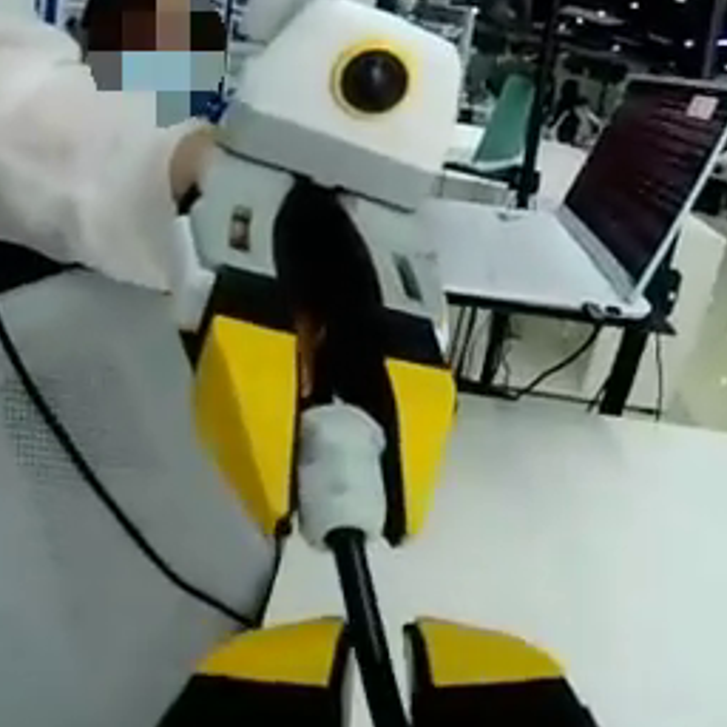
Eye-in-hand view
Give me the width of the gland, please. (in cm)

1.8 centimetres

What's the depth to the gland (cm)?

12.1 centimetres

